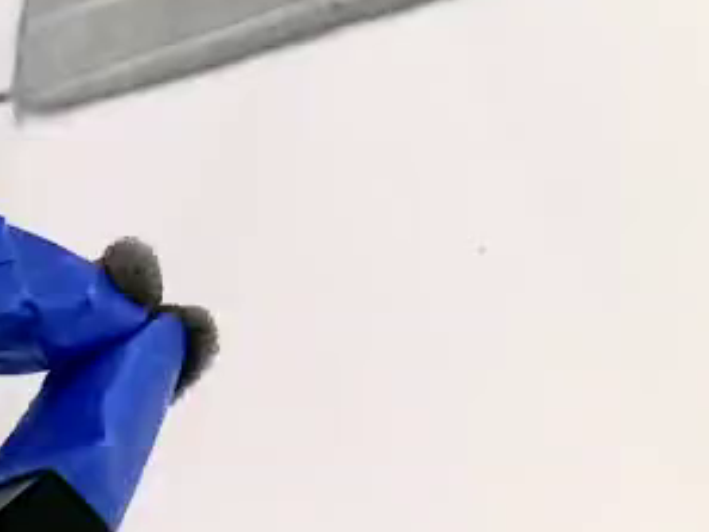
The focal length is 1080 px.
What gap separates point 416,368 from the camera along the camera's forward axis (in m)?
0.229

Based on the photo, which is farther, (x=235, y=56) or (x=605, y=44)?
(x=235, y=56)

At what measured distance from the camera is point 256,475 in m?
0.248

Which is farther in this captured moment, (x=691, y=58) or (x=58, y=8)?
(x=58, y=8)

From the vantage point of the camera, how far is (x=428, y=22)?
251 mm

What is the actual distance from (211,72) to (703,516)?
0.572 ft

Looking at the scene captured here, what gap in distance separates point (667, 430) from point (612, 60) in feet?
0.239

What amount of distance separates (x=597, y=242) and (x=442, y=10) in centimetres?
7.1

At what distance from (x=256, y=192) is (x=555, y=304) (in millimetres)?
90

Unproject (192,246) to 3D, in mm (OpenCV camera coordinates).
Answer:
(-43, -5, 281)

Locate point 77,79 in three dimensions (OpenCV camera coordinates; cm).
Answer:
(-8.8, -6.0, 33.6)

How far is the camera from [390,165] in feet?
0.811

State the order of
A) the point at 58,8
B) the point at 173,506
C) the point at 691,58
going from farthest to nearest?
the point at 58,8 → the point at 173,506 → the point at 691,58

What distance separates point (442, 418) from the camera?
0.223 metres

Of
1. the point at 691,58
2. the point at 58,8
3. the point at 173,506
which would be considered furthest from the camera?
the point at 58,8

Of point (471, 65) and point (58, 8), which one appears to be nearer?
point (471, 65)

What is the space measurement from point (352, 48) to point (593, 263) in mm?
88

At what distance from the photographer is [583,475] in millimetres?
202

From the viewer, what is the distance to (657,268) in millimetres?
203

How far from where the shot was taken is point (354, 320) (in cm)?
24.2

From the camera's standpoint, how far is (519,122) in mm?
228

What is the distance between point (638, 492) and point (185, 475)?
0.366 ft

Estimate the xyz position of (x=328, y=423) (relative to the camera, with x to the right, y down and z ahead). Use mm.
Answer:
(-6, 35, 239)
